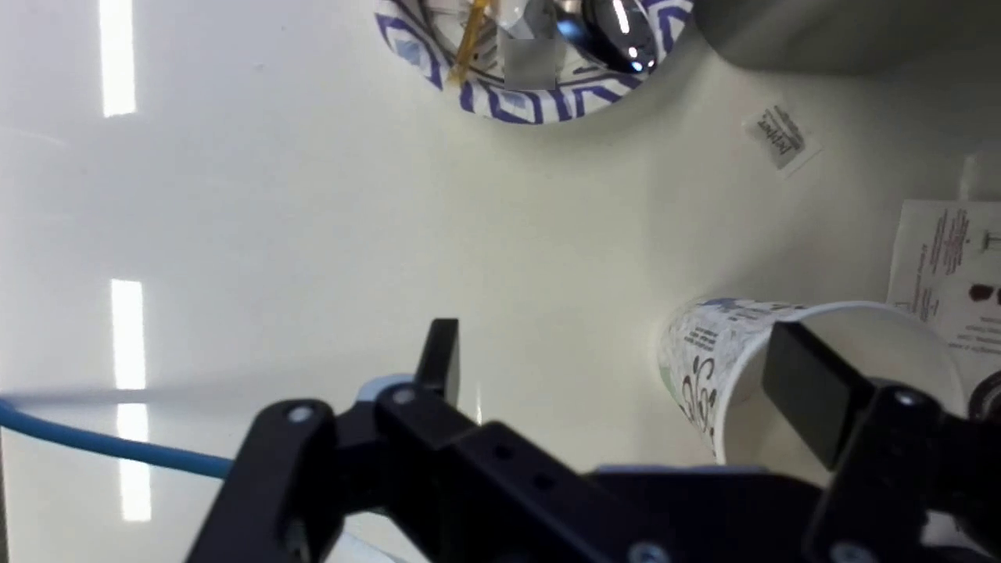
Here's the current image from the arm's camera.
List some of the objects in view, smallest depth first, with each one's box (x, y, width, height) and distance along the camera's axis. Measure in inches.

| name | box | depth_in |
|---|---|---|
| white paper cup | [658, 298, 306, 187] | 8.7 |
| patterned paper bowl | [375, 0, 317, 124] | 10.1 |

